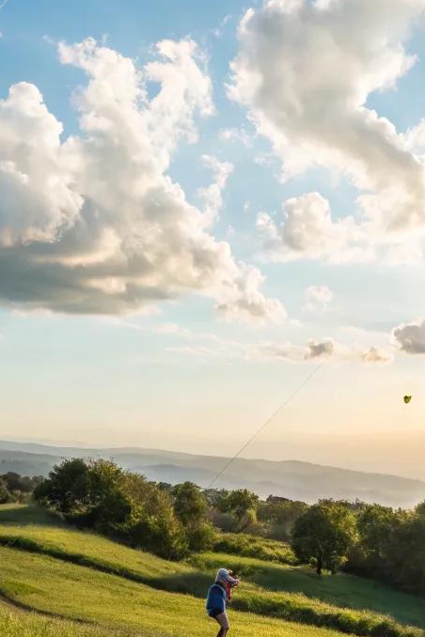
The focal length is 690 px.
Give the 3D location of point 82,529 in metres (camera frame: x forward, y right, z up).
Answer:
(63.58, -11.69, -19.25)

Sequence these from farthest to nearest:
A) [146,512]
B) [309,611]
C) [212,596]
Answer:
[146,512] > [309,611] > [212,596]

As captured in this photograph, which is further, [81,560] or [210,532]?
[210,532]

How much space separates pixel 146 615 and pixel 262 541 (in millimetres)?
51427

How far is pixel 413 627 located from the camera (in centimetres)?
4453

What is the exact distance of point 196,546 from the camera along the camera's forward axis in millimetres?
68564

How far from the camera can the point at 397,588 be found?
64.4 metres

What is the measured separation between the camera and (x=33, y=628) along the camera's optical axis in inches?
588

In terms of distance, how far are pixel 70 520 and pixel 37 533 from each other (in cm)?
1452

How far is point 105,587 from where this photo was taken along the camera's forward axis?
38.3m

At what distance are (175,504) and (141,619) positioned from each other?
48787 millimetres

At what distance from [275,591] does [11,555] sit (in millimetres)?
18935

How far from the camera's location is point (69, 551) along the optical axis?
152ft

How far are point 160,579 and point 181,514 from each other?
27.9m

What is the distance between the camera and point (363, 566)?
68.5 metres

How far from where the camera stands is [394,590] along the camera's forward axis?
63.5 metres

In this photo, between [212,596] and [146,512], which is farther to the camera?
[146,512]

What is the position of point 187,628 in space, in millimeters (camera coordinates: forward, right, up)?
(27762, -946, -12376)

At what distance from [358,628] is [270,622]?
22.4 feet

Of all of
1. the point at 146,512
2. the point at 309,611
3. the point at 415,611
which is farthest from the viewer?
the point at 146,512

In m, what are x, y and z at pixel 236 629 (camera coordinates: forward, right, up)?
(29.48, 1.06, -13.22)

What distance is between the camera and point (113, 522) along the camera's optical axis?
2563 inches

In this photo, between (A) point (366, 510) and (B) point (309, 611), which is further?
(A) point (366, 510)
